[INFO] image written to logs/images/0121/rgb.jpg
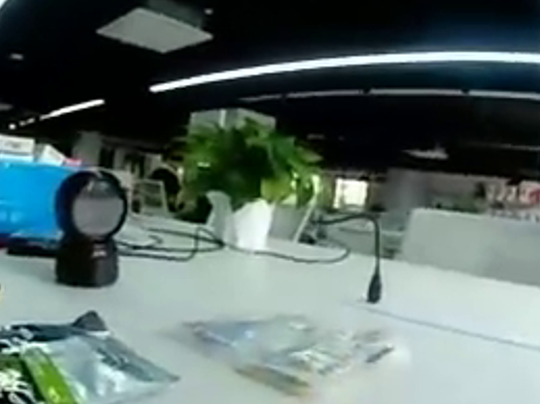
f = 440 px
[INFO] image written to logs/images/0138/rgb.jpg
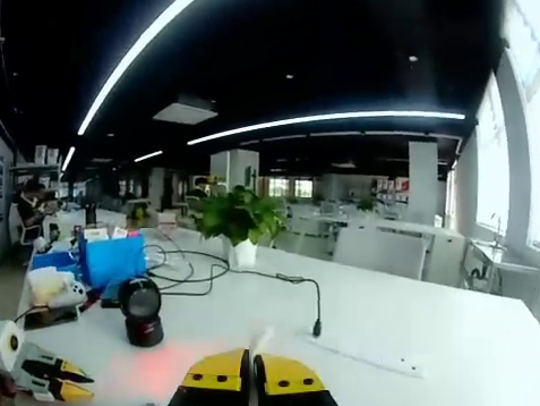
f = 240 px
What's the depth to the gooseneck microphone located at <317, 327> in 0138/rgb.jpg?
Approximately 44.8 centimetres
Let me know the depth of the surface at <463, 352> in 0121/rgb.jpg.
Approximately 36.3 centimetres
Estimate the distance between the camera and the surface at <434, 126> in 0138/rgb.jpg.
Approximately 375.3 centimetres
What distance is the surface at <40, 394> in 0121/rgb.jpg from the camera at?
Approximately 19.5 centimetres
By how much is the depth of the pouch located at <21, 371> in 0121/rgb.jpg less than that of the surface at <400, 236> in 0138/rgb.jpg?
75.4 centimetres
